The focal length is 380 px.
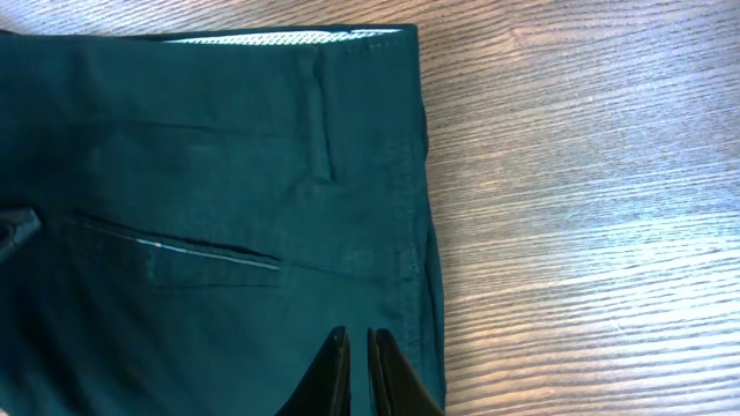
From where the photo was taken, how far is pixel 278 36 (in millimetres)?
182

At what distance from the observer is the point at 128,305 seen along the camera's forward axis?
0.23m

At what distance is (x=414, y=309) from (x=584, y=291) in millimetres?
95

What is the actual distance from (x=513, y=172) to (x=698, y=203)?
94 millimetres

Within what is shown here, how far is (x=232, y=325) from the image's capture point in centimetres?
22.9

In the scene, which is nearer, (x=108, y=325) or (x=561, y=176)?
(x=561, y=176)

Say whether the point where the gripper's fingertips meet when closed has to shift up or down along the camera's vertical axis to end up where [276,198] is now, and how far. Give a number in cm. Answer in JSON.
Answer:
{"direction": "up", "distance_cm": 4.0}

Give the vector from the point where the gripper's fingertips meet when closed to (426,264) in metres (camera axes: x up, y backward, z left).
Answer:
(0.003, -0.111, -0.033)

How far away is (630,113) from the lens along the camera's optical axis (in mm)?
178

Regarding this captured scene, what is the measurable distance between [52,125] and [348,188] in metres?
0.17

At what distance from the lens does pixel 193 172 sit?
8.10 inches

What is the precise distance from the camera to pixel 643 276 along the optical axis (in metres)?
0.20

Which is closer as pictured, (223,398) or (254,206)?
(254,206)

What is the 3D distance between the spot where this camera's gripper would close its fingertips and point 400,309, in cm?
12.3

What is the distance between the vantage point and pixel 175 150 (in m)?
0.20

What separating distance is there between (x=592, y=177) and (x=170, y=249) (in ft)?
0.77

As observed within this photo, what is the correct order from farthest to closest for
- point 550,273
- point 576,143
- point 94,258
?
1. point 94,258
2. point 550,273
3. point 576,143

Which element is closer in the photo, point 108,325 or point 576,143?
point 576,143

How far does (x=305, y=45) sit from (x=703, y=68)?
184 mm

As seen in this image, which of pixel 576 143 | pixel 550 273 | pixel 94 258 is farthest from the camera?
pixel 94 258

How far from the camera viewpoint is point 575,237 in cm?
19.8

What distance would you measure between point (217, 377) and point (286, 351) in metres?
0.05

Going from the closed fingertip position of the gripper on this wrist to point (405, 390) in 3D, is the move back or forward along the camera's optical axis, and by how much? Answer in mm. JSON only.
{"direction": "back", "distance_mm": 33}

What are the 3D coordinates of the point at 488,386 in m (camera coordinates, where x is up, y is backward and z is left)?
(-0.111, -0.231, -0.076)

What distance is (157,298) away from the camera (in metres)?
0.23

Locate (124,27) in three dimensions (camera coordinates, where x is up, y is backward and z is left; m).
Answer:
(0.091, -0.188, 0.123)

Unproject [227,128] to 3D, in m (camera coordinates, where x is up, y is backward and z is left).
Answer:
(0.041, -0.197, 0.073)
